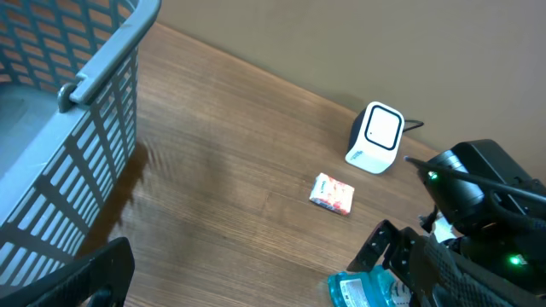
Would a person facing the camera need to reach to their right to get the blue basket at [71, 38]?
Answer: Yes
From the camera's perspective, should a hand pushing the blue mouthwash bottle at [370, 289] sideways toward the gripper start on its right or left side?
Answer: Right
